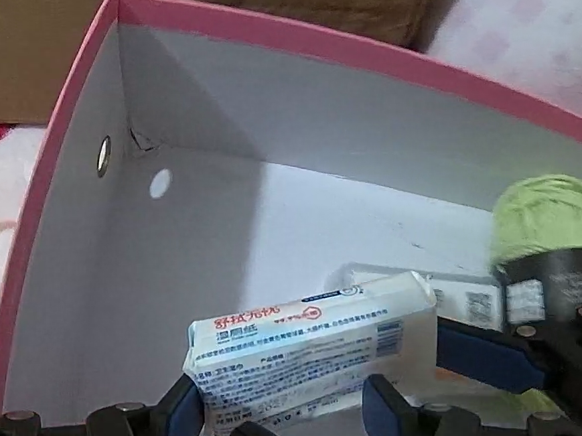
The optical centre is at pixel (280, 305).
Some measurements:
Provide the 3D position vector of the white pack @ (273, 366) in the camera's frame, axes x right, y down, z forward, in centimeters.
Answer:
(-0.2, 2.8, 13.7)
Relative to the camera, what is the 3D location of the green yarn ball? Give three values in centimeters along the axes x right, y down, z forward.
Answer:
(13.1, -2.6, 21.6)
